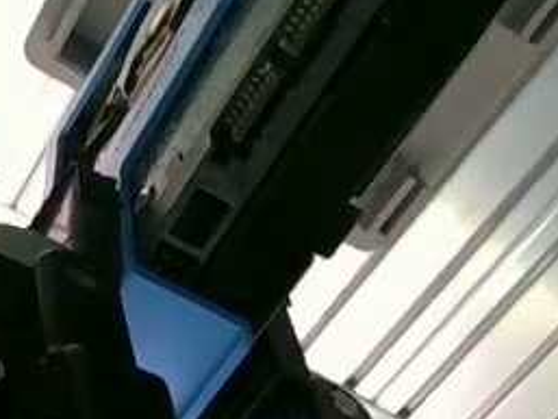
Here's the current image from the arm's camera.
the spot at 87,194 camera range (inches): 5.5
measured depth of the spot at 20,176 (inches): 17.0
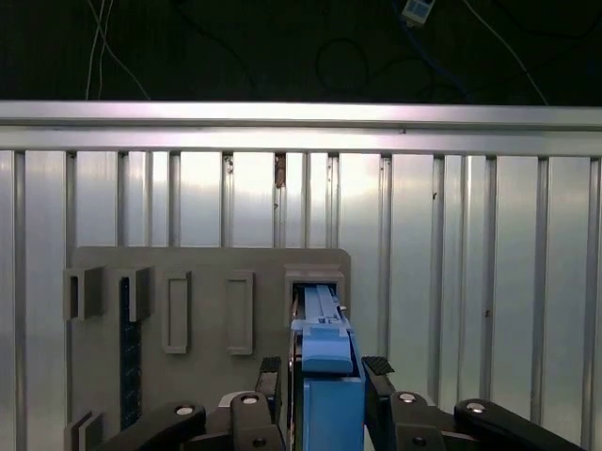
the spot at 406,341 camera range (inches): 11.2
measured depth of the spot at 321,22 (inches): 42.8
